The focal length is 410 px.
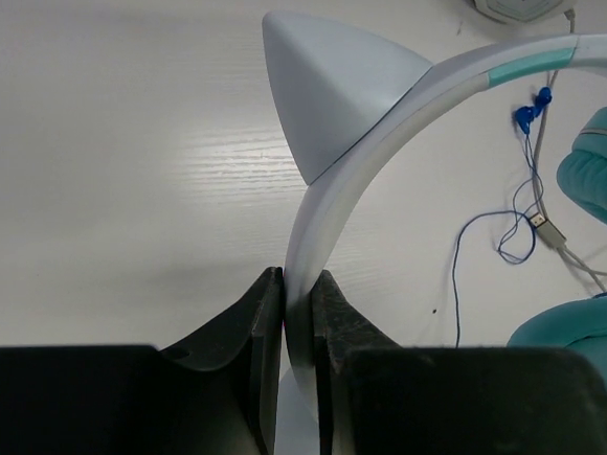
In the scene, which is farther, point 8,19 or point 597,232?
point 597,232

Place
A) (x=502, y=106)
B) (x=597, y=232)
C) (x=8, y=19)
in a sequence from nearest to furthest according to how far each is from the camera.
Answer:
(x=8, y=19) → (x=502, y=106) → (x=597, y=232)

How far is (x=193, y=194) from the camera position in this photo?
322mm

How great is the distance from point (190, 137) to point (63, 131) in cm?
8.8

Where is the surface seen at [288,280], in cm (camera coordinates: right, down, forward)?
(-0.4, 1.6, 12.3)

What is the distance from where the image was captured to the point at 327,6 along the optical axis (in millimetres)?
375

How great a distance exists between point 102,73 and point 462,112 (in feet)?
1.089

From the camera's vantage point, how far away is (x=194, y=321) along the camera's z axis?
314 millimetres

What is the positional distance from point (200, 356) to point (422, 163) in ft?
1.180

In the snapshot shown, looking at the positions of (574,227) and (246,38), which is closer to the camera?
(246,38)

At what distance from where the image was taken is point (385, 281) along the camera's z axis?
371 millimetres

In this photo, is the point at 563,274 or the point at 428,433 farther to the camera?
the point at 563,274

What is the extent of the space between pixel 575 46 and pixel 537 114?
0.404 metres

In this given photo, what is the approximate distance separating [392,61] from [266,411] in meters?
0.096

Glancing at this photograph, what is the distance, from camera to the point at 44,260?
285 mm

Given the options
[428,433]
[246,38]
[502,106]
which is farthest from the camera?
[502,106]

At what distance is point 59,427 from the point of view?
3.0 centimetres

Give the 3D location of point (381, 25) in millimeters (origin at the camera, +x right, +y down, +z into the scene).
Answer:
(75, -195, 393)

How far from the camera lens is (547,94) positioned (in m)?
0.442

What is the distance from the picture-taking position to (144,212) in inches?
12.16

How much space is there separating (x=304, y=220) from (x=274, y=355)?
3.9 cm

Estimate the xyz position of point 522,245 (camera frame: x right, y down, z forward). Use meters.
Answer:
(0.234, 0.019, 0.429)

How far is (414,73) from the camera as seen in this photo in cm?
10.9
